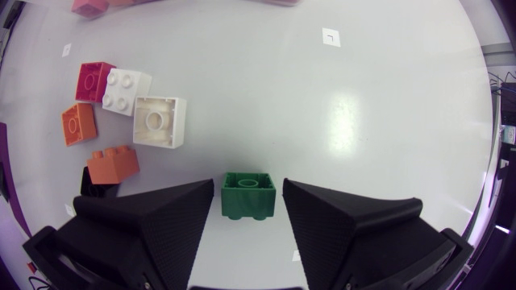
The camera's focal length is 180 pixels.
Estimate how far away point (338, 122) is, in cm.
13.1
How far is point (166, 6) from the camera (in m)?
0.116
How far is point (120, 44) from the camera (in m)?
0.117
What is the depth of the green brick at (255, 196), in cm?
11.3
